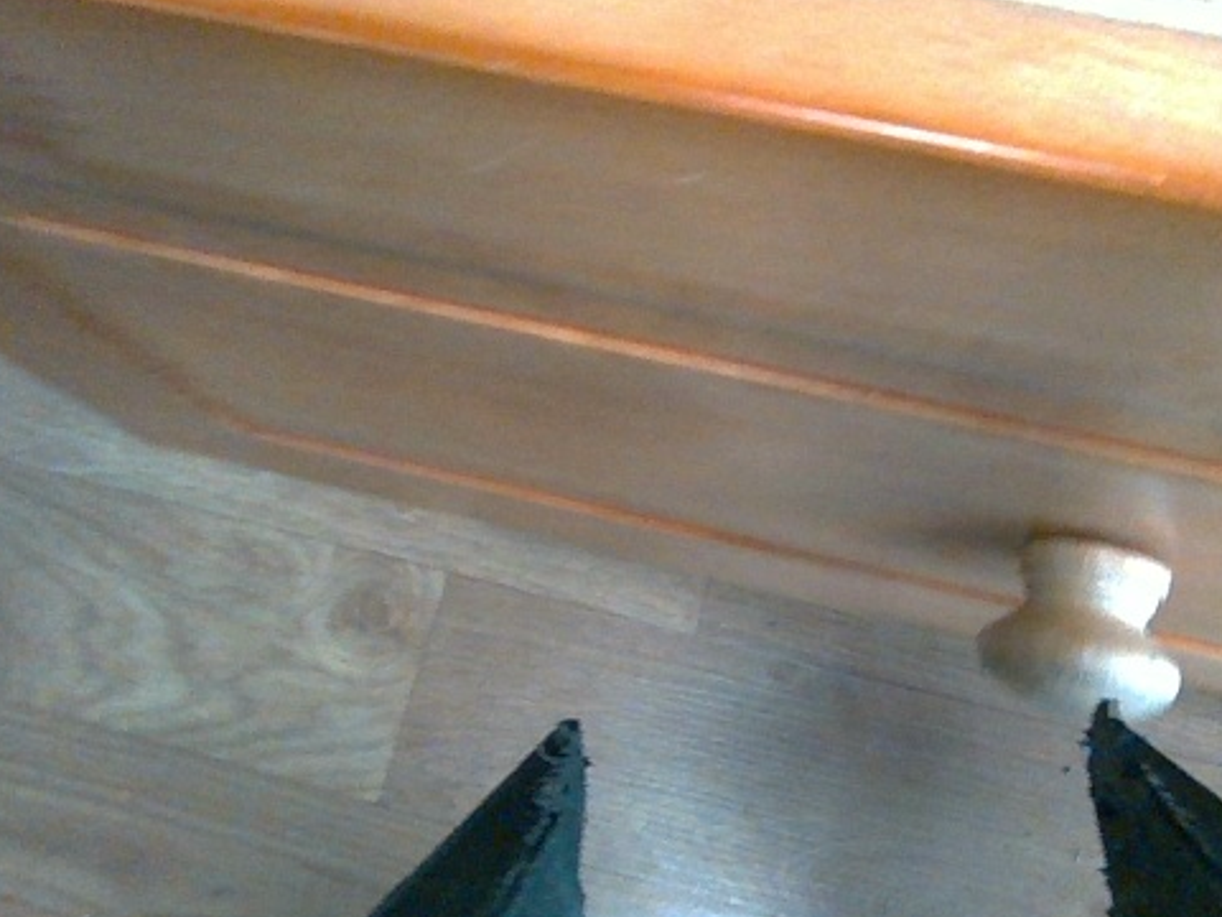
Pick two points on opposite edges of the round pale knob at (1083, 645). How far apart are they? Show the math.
True span ≈ 2.1 cm
Edge pixels: (1069, 703), (1110, 540)
Span in the image = √((1110 - 1069)² + (703 - 540)²) = 168 px
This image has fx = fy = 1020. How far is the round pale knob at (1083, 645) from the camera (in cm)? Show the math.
Depth = focal length × true span / span in the image = 1020 × 2.1 / 168 = 12.8 cm
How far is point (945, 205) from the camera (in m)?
0.072
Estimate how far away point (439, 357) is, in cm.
12.0
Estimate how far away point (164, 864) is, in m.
0.446
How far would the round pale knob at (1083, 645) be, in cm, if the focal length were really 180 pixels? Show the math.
Depth = focal length × true span / span in the image = 180 × 2.1 / 168 = 2.2 cm
